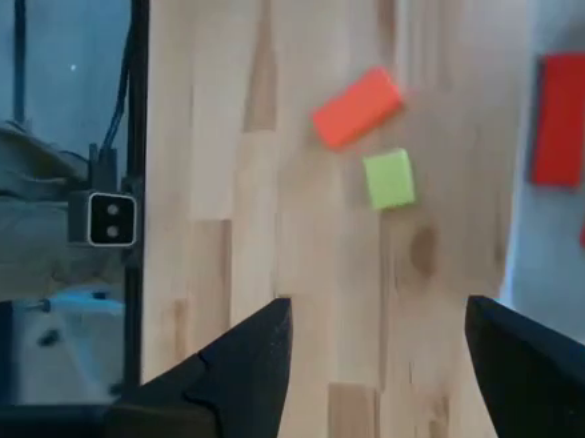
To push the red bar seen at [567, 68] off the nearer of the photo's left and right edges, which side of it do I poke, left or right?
left
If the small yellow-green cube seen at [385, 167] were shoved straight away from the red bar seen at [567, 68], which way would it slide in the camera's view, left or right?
left
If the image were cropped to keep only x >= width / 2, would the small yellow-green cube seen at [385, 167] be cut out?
no
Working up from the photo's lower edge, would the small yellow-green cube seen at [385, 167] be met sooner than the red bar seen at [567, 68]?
yes
